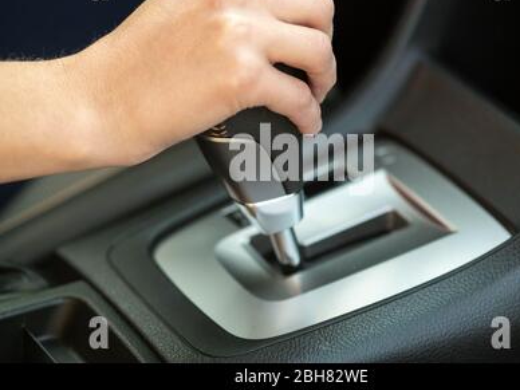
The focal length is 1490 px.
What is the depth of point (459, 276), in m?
0.779
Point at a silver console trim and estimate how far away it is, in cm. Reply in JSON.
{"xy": [345, 291], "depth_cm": 81.2}
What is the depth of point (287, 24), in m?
0.689
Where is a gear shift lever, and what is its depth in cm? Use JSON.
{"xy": [267, 192], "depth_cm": 76.1}
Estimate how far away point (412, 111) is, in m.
0.952
